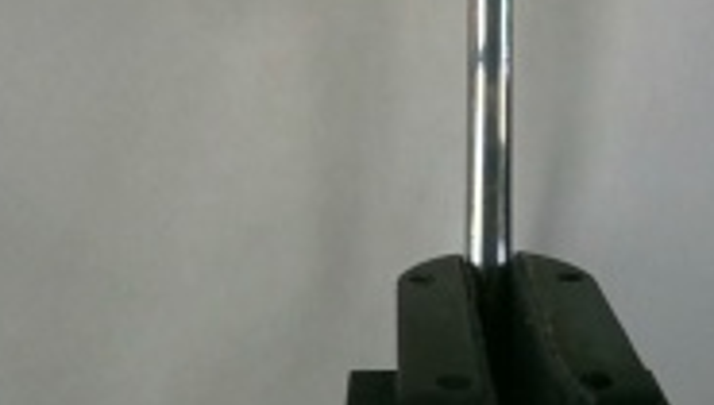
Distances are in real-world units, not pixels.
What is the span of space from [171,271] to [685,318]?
89 millimetres

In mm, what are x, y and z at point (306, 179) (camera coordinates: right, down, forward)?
(-8, -4, 146)

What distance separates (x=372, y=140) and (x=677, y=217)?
53 mm

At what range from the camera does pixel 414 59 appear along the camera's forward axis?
0.472ft

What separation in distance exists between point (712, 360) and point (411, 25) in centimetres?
7.7

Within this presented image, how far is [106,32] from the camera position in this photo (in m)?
0.151

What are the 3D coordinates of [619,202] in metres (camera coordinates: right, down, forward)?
(0.044, 0.000, 0.139)

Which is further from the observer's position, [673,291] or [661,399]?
[673,291]

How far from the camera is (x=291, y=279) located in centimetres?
14.5

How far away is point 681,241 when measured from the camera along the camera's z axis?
138mm

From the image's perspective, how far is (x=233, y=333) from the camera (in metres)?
0.146

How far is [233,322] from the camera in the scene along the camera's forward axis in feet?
0.481

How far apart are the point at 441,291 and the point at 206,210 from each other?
2.53 inches

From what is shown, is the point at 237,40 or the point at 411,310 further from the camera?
the point at 237,40

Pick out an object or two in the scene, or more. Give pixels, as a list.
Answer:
- chopstick (488, 36)

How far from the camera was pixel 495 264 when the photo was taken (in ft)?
0.332

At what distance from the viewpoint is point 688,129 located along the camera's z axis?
0.138 meters
